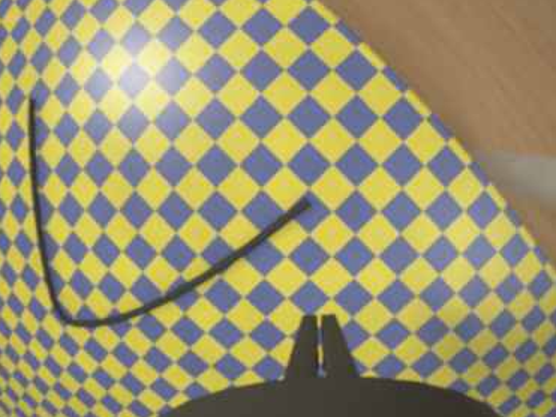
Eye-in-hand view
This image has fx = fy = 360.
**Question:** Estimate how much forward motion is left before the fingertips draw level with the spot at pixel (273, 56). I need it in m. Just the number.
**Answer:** 0.094

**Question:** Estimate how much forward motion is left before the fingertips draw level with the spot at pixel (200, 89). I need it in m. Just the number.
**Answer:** 0.093

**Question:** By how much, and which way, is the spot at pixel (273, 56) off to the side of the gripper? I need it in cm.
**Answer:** 2.7 to the left

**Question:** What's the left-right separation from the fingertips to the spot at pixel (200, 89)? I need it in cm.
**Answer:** 7.4 to the left

